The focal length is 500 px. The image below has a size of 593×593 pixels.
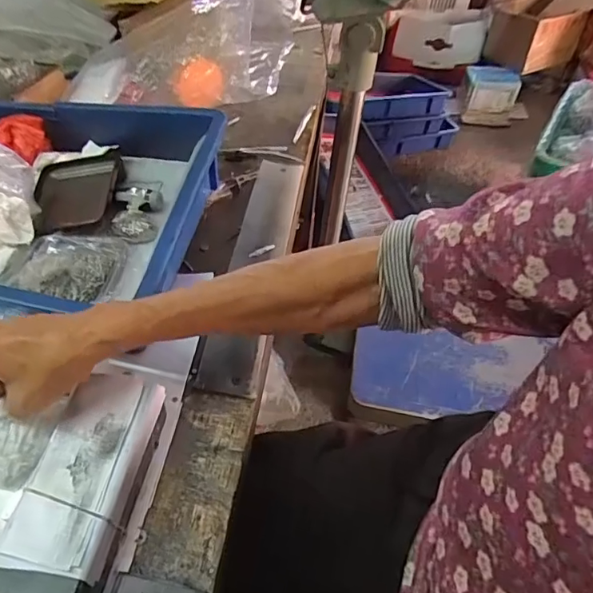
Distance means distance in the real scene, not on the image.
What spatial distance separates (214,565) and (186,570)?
1.8 cm

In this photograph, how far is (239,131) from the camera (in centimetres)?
70.6

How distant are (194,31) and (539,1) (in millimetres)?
1985

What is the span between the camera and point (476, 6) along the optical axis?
2.30 metres

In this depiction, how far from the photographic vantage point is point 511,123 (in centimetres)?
220.4

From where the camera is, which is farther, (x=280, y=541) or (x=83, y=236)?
(x=280, y=541)

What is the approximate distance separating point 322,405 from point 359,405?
0.14 metres

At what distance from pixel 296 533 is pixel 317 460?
0.09 meters

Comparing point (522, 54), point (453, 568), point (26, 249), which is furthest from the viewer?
point (522, 54)

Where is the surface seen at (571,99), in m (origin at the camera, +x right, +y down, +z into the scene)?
(0.707, -0.519, 1.440)

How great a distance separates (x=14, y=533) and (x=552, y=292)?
325 mm

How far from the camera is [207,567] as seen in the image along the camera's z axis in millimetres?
313

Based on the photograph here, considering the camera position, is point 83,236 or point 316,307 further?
point 83,236

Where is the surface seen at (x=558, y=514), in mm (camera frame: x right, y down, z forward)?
(118, 101, 252)

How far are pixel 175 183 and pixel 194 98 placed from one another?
104 mm

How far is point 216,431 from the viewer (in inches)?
14.92

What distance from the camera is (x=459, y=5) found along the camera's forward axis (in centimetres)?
229.5

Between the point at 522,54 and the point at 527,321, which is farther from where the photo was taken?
the point at 522,54

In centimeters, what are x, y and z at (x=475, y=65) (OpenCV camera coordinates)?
(77.3, -103.2, 237.6)

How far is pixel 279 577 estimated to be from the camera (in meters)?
0.53

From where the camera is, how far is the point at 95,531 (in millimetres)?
280

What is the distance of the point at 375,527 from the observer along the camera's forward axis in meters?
0.54

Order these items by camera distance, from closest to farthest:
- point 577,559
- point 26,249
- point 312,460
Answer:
point 577,559
point 26,249
point 312,460
